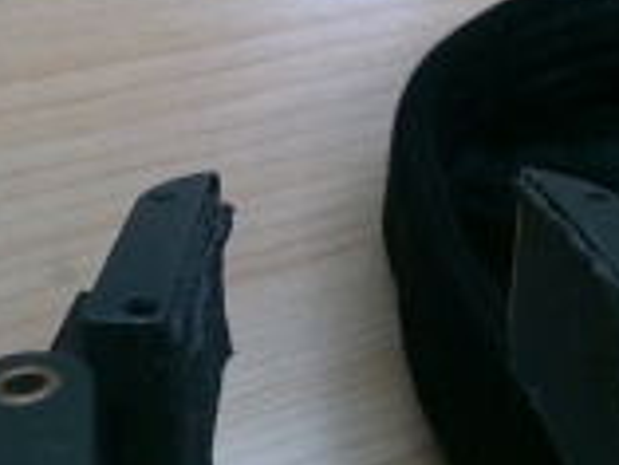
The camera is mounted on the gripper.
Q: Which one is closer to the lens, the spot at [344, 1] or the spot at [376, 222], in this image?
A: The spot at [376, 222]
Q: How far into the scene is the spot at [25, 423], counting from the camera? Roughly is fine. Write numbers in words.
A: Seven centimetres
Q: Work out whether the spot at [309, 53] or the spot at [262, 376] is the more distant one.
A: The spot at [309, 53]
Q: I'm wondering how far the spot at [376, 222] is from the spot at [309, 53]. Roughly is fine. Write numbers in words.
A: Six centimetres
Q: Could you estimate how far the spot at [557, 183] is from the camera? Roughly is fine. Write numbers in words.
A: Ten centimetres
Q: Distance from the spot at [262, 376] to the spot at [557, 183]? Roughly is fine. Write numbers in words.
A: Ten centimetres
